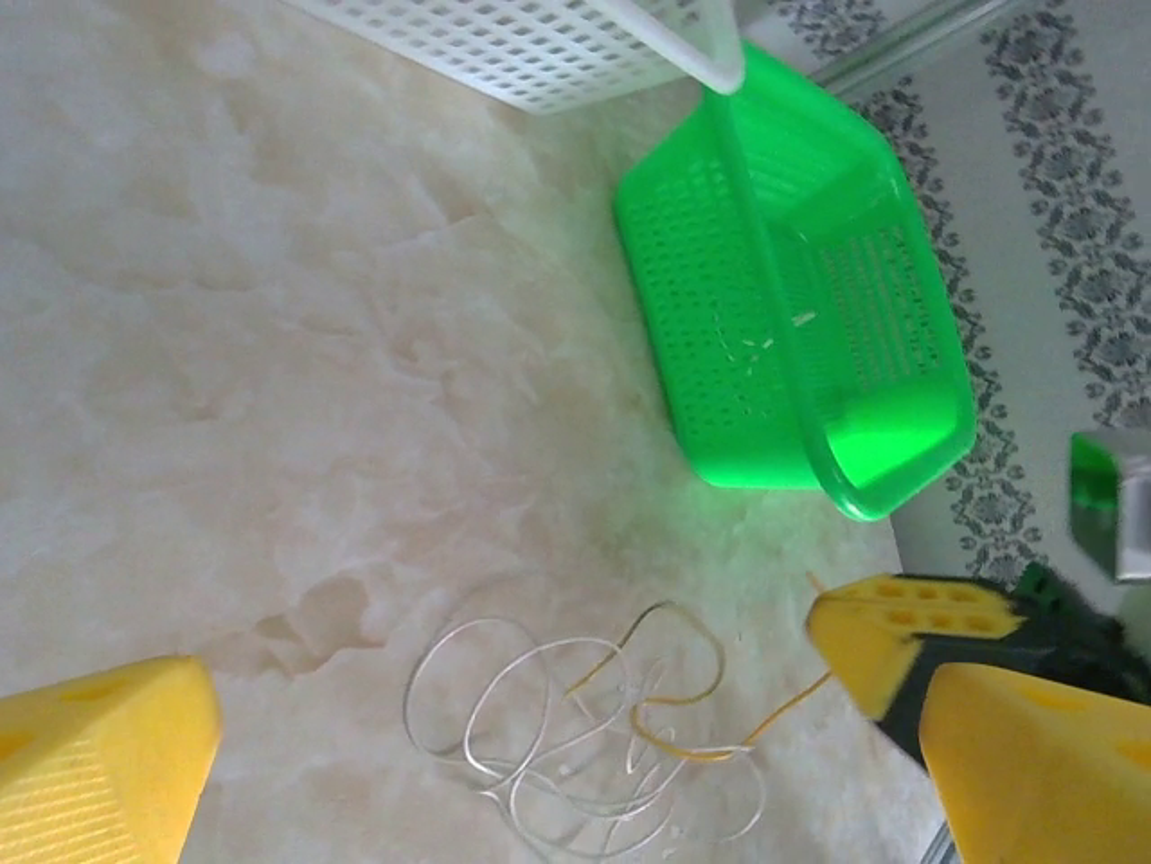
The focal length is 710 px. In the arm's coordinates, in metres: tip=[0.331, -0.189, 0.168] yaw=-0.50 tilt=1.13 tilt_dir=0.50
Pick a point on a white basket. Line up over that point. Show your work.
White basket: at (545, 54)
Spot straight below the gripper: (138, 715)
Offset right in the picture ≈ 0.079 m
Offset up in the picture ≈ 0.270 m
Picture right, in the arm's axes = (cos(yaw), sin(yaw)) = (cos(-0.50), sin(-0.50)) = (0.878, -0.479)
Picture up, in the arm's axes = (-sin(yaw), cos(yaw)) = (0.479, 0.878)
Move = offset right × picture right + offset up × picture up = 0.079 × (0.878, -0.479) + 0.270 × (0.479, 0.878) = (0.199, 0.199) m
Target = tip + move = (0.331, -0.189) + (0.199, 0.199) = (0.530, 0.010) m
Distance to move = √(0.199² + 0.199²) = 0.281 m
Lined up before moving (within 0.02 m)? 0.281 ≥ 0.02, so no
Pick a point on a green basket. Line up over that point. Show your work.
Green basket: at (729, 207)
Spot straight below the gripper: (138, 715)
Offset right in the picture ≈ 0.181 m
Offset up in the picture ≈ 0.236 m
Picture right, in the arm's axes = (cos(yaw), sin(yaw)) = (cos(-0.50), sin(-0.50)) = (0.878, -0.479)
Picture up, in the arm's axes = (-sin(yaw), cos(yaw)) = (0.479, 0.878)
Move = offset right × picture right + offset up × picture up = 0.181 × (0.878, -0.479) + 0.236 × (0.479, 0.878) = (0.272, 0.121) m
Target = tip + move = (0.331, -0.189) + (0.272, 0.121) = (0.603, -0.068) m
Distance to move = √(0.272² + 0.121²) = 0.298 m
Lined up before moving (within 0.02 m)? 0.298 ≥ 0.02, so no
